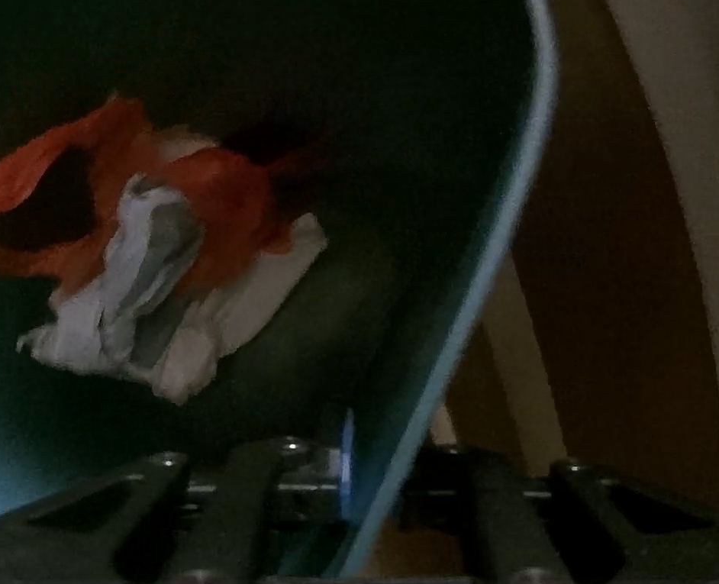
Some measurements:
how about point x=625, y=545, is it farther than 3.6 cm from the camera
(yes/no) Yes
I want to know how far point x=49, y=521 is from point x=85, y=508. (in cm) 0.7 cm
Distance of point x=714, y=530 from the lens (cm)? 5.9 cm
distance camera point x=85, y=508
(in cm) 7.3 cm
Distance from point x=515, y=533 to point x=511, y=574 (cm)? 1.1 cm
What distance is point x=515, y=533 from the camera at (cm)? 6.6 cm
Give the depth of point x=600, y=489 relative to the camera. (in cm) 7.8 cm
